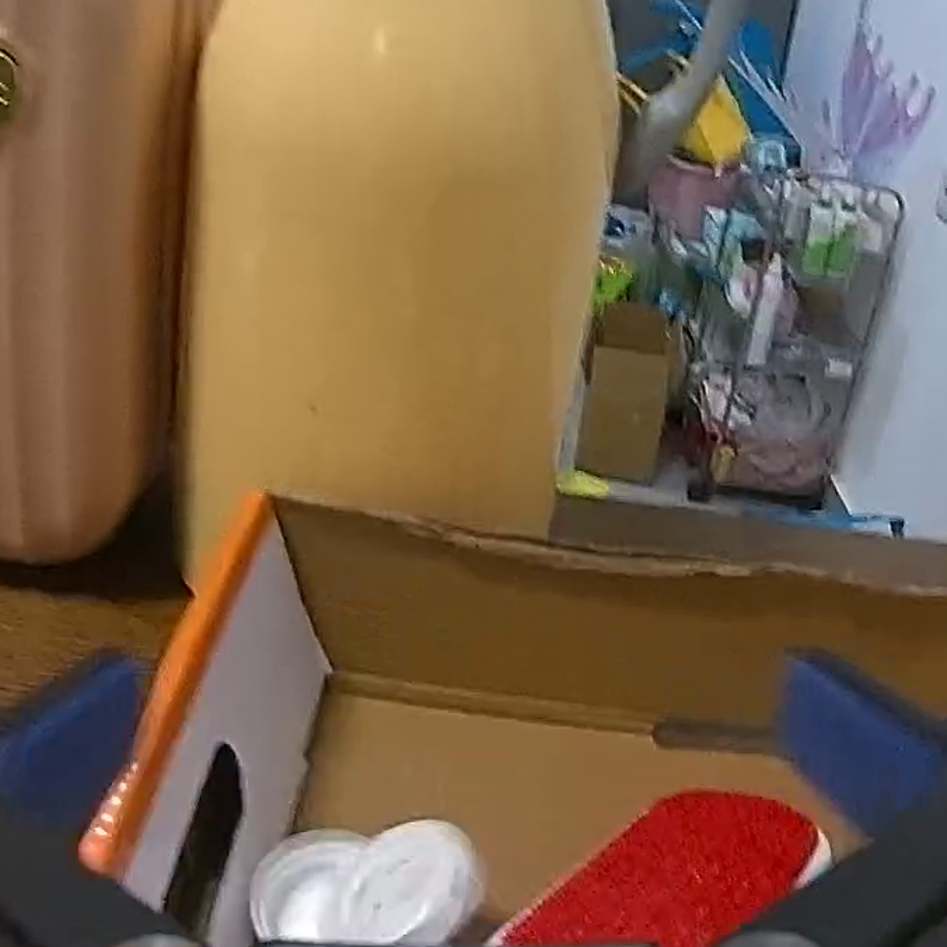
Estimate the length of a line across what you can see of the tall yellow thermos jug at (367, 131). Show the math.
Actual size ≈ 13.6 cm
Endpoints: (201, 71), (604, 217)
Size in the image = √((604 - 201)² + (217 - 71)²) = 429 px
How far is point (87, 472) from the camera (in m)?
0.330
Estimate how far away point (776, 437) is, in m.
2.032
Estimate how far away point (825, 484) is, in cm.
204.8
